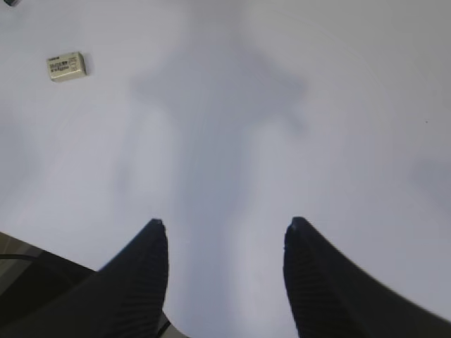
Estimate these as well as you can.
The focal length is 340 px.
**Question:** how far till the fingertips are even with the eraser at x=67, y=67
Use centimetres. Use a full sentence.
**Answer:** Depth-wise, along the approach, the eraser at x=67, y=67 lies in front of the fingers by 25.0 cm.

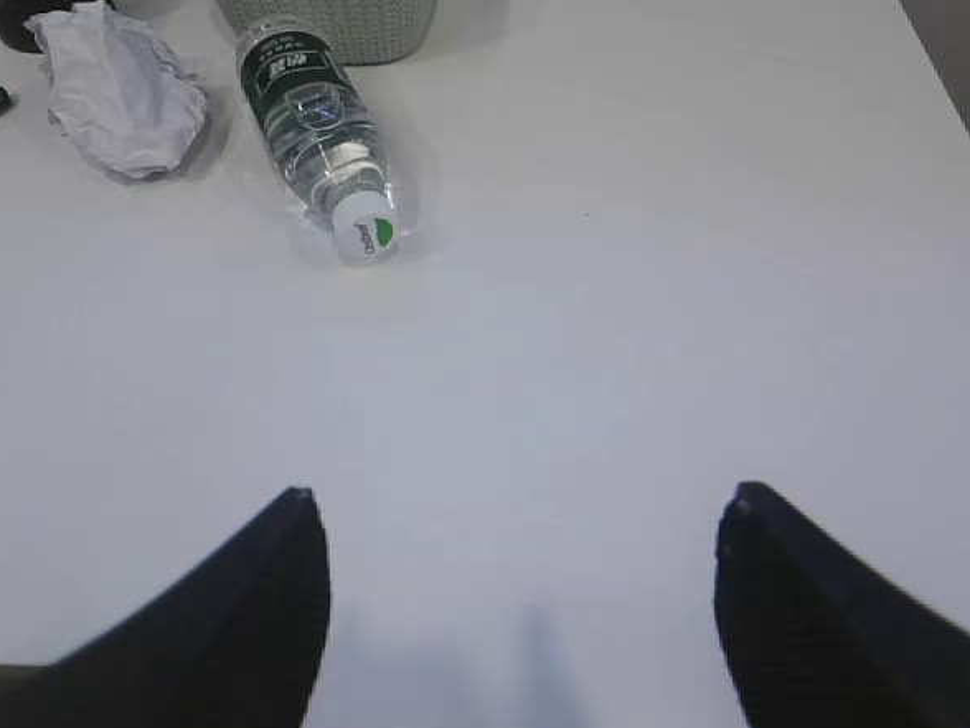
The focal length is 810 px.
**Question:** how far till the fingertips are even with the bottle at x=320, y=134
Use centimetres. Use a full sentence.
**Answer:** Depth-wise, along the approach, the bottle at x=320, y=134 lies in front of the fingers by 33.8 cm.

